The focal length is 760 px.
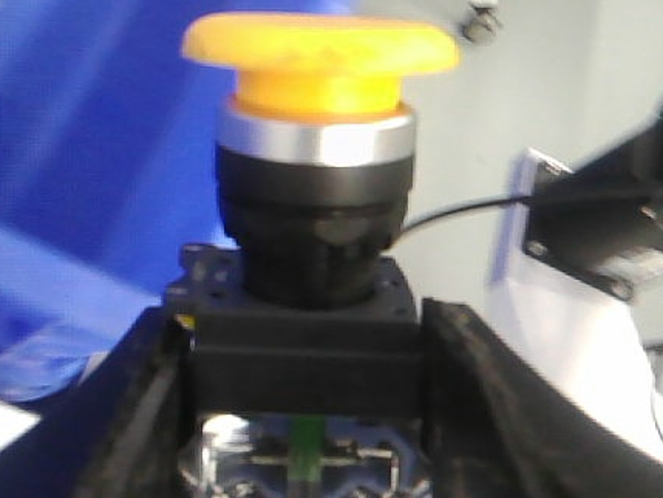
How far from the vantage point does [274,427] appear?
111 millimetres

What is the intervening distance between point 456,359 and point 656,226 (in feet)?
1.277

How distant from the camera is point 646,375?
0.521 meters

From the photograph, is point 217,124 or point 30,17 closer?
point 217,124

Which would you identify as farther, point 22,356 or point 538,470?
point 22,356

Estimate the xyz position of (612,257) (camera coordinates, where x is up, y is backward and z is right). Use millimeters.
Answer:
(-5, -491, 177)

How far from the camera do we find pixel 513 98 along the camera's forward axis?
1593mm

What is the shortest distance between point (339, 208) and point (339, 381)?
0.025m

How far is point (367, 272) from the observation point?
0.362 feet

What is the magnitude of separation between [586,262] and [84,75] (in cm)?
33.4

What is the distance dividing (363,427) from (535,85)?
162.5cm

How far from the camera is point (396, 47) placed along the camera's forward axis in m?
0.095

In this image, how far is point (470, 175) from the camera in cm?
147.8

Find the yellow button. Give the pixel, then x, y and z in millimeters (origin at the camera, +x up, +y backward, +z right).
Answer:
(320,59), at (24, -93, -1)

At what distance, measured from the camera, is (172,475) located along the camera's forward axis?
10.7cm

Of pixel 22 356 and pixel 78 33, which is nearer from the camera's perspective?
pixel 22 356

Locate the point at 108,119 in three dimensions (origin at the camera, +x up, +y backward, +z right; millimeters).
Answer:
(69, -399, -119)

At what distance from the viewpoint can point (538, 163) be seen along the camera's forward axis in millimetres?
549
